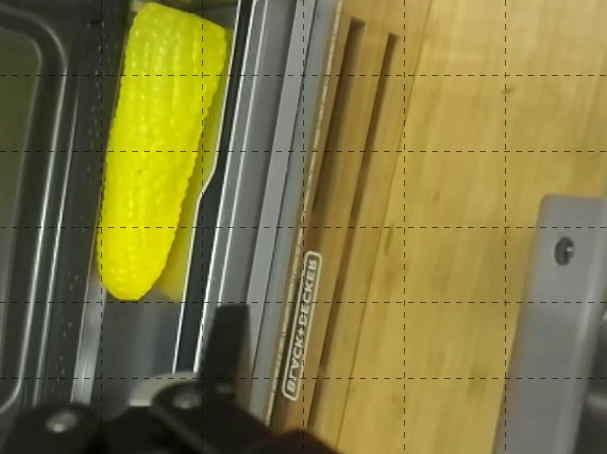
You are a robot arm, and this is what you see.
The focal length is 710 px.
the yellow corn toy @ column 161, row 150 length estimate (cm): 15.7
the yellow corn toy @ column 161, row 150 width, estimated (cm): 4.7
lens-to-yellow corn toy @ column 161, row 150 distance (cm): 36.0
